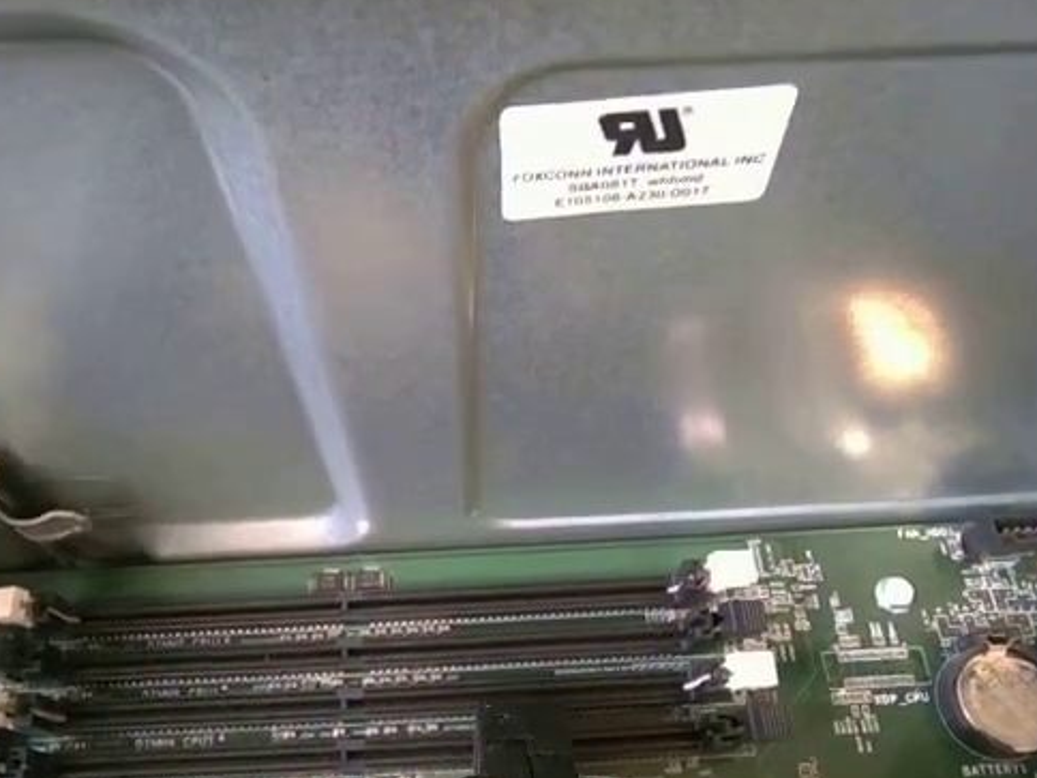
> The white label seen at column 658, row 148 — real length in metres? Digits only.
0.030
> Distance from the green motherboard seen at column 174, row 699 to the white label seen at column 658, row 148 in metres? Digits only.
0.142
